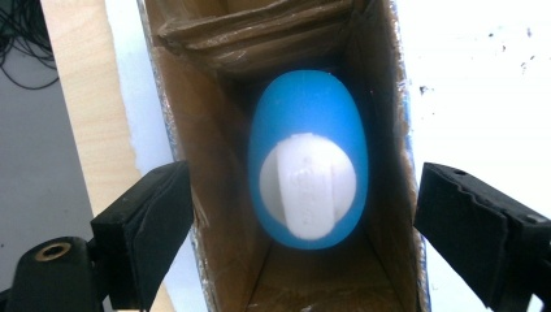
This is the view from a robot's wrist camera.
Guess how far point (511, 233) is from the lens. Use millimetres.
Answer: 61 mm
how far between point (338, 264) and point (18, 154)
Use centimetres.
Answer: 138.0 cm
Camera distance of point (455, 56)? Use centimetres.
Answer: 26.3 cm
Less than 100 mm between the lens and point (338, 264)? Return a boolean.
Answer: False
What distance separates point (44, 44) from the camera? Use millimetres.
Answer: 1031 mm
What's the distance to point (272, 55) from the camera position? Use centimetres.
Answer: 19.6 cm
